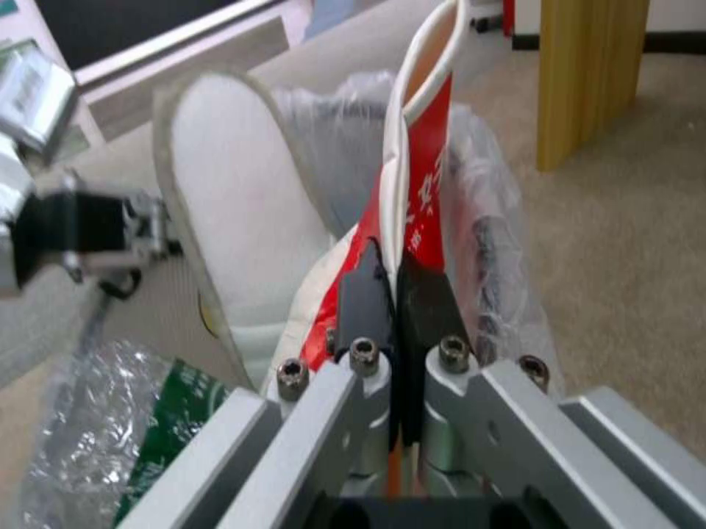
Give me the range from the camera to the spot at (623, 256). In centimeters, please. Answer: approximately 65.0 centimeters
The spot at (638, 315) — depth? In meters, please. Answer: approximately 0.565 meters
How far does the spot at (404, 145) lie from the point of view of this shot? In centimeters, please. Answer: approximately 13.4 centimeters
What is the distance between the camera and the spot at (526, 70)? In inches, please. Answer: approximately 51.7 inches
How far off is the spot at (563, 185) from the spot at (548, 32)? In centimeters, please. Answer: approximately 25.7 centimeters
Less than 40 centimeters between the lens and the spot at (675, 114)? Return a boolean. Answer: false
